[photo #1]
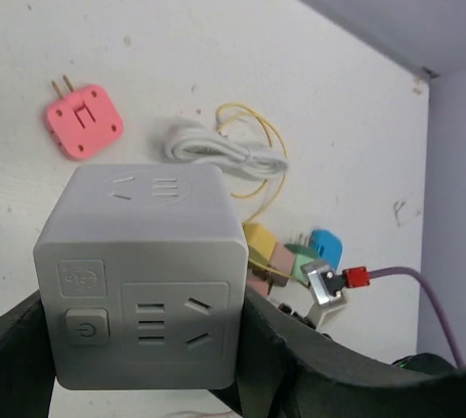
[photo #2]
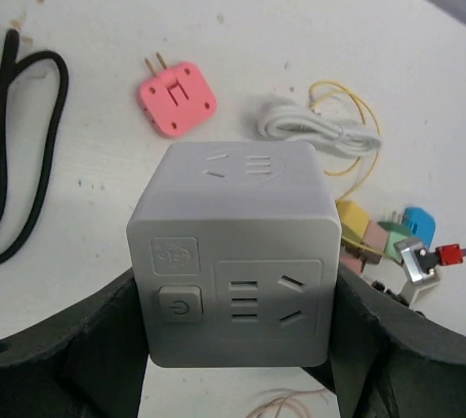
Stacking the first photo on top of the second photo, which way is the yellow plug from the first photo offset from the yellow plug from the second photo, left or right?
Left.
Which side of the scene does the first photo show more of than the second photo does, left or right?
Right.
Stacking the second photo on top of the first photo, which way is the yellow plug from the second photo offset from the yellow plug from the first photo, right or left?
Right.
